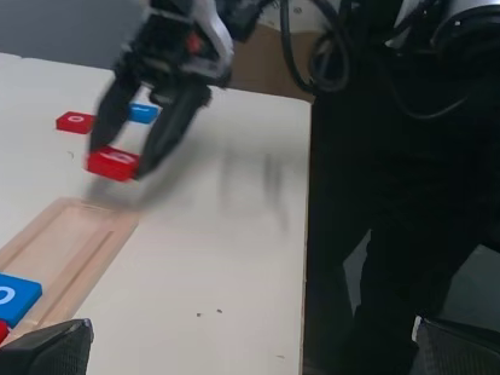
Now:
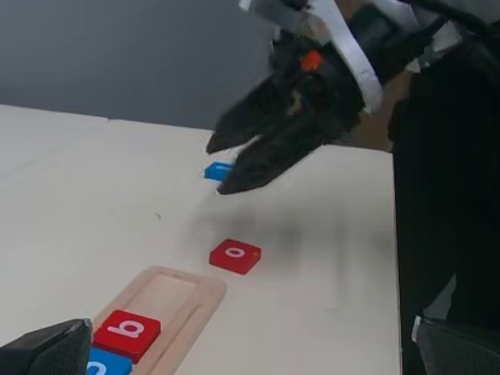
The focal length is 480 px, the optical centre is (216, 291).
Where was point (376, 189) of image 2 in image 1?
[294, 135]
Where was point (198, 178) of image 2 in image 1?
hidden
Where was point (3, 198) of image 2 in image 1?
out of view
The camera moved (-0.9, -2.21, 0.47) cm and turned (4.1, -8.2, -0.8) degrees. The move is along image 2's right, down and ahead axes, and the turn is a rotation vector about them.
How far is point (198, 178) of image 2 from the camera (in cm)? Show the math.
Match in image 1: hidden, so can't triangulate
Estimated depth ≈ 49.0 cm
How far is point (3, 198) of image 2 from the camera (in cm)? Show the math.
Match in image 1: out of view, so can't triangulate
Estimated depth ≈ 43.0 cm
